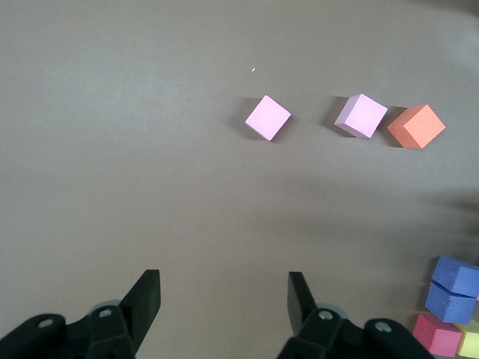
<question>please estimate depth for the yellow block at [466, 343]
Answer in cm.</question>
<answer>61.9 centimetres</answer>
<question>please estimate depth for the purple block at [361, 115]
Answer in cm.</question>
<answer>54.6 centimetres</answer>
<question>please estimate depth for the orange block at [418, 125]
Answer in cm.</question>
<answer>55.0 centimetres</answer>
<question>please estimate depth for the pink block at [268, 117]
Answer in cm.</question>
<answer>54.1 centimetres</answer>
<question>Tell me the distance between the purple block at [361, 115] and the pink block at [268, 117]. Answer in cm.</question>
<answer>17.8 centimetres</answer>
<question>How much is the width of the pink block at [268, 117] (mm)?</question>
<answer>59 millimetres</answer>
